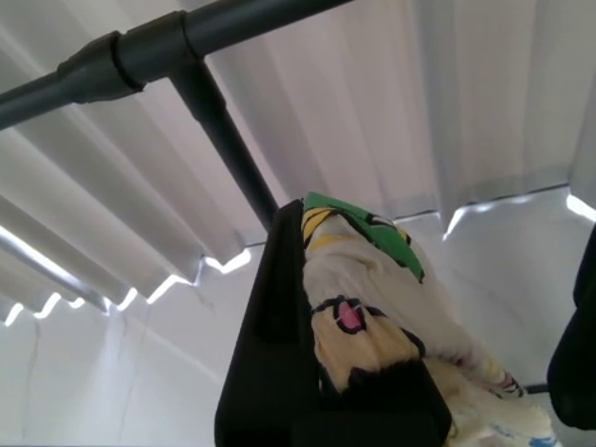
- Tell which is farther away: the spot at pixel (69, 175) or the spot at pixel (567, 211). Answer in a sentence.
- Out of the spot at pixel (69, 175) and the spot at pixel (567, 211), the one further from the camera is the spot at pixel (567, 211).
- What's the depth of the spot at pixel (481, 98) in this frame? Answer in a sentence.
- By my estimate, the spot at pixel (481, 98) is 1085 millimetres from the camera.
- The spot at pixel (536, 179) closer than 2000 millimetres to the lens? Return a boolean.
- True
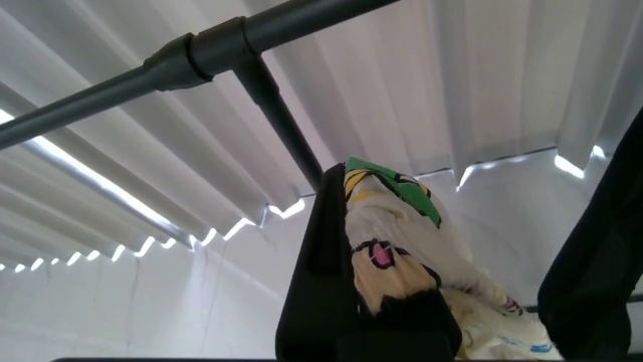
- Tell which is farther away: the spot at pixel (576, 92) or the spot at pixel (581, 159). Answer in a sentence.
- Out of the spot at pixel (576, 92) and the spot at pixel (581, 159), the one further from the camera is the spot at pixel (581, 159).
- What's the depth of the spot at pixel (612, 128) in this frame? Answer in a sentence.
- By my estimate, the spot at pixel (612, 128) is 1131 millimetres from the camera.
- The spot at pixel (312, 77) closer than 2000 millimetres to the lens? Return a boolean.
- True
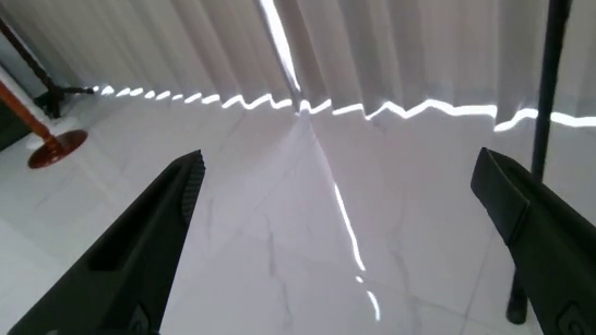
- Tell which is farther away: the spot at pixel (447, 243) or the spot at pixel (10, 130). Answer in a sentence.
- Out of the spot at pixel (447, 243) and the spot at pixel (10, 130), the one further from the camera is the spot at pixel (10, 130).
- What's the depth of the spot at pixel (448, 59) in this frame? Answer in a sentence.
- By my estimate, the spot at pixel (448, 59) is 1338 millimetres from the camera.
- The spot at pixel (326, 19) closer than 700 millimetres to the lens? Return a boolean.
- False
